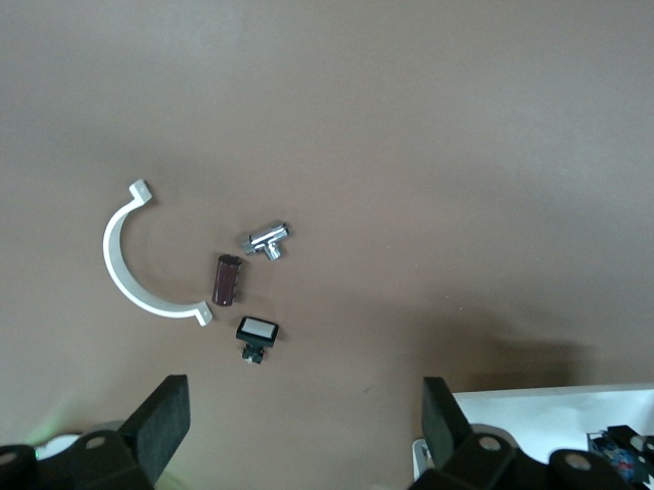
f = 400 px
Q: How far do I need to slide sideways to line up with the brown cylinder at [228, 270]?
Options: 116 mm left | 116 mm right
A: 116 mm left
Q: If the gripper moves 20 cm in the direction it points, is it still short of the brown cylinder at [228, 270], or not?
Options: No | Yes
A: Yes
